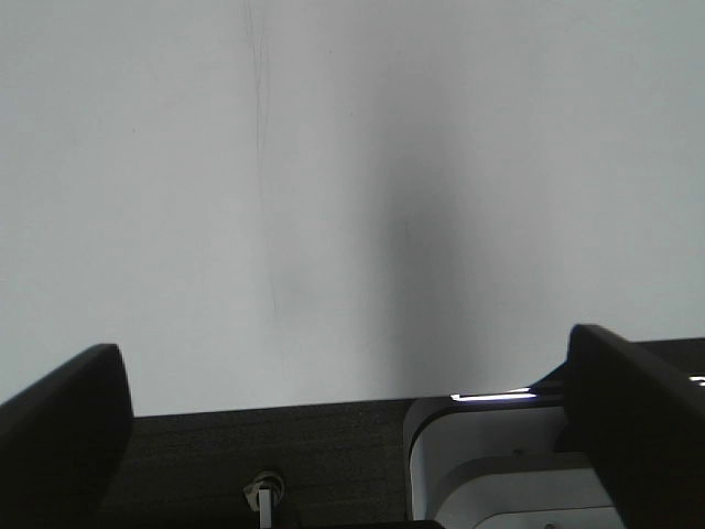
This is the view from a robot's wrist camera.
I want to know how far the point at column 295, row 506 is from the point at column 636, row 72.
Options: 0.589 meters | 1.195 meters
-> 1.195 meters
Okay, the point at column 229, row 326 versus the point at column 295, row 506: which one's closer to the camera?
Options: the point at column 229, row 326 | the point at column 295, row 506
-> the point at column 229, row 326
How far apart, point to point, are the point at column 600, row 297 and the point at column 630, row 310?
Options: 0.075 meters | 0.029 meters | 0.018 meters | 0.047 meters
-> 0.018 meters
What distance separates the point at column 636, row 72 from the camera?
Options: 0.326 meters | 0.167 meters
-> 0.326 meters
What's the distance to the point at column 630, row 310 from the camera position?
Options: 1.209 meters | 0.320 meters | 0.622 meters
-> 0.320 meters
